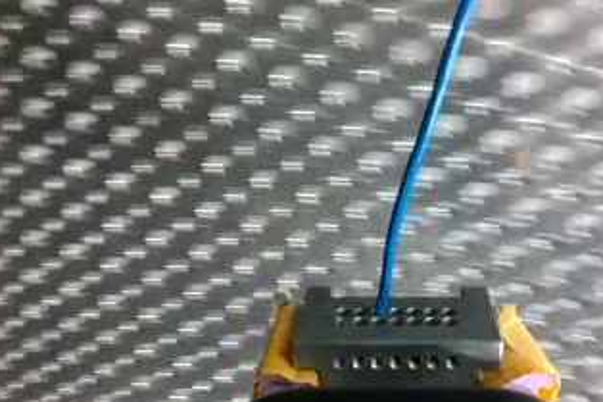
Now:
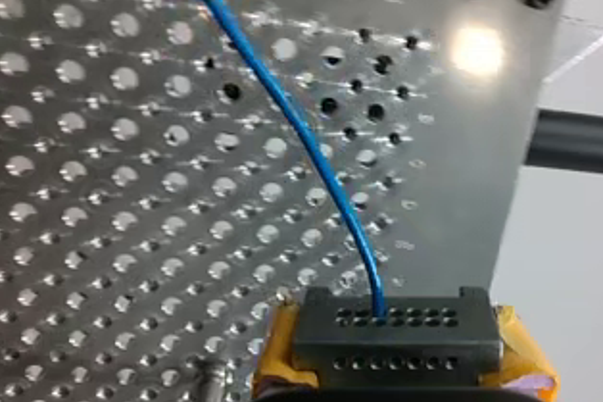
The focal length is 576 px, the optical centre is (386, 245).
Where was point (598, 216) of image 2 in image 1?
out of view
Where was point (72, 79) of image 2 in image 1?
out of view
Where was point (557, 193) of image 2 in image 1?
out of view
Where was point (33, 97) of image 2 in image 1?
out of view
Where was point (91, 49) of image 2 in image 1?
out of view
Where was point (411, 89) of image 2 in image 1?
out of view
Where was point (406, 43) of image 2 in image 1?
out of view
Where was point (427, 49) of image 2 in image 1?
out of view
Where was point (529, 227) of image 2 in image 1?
out of view
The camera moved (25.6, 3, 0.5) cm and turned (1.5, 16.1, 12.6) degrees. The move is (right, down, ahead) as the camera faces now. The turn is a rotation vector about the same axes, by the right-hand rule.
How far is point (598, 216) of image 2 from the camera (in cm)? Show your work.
Match in image 1: out of view, so can't triangulate
Depth ≈ 33.9 cm
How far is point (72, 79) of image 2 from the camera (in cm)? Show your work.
Match in image 1: out of view, so can't triangulate
Depth ≈ 22.5 cm
